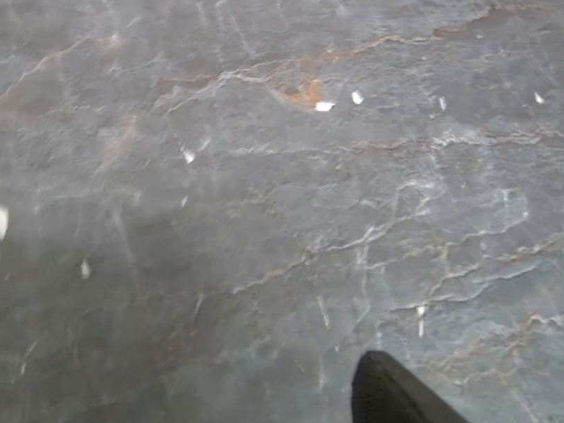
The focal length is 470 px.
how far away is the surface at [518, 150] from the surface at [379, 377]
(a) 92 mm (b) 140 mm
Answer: b
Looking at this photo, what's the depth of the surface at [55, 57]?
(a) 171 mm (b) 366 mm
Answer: a
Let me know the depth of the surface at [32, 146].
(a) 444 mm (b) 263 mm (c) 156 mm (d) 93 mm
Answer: c
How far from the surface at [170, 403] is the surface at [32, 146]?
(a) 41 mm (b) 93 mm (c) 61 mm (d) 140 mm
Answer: b
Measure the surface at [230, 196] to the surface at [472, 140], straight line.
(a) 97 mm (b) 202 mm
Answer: a
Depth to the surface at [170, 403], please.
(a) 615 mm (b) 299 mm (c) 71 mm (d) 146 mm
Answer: d
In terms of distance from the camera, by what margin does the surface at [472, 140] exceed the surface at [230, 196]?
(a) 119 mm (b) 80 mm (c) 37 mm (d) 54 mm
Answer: c
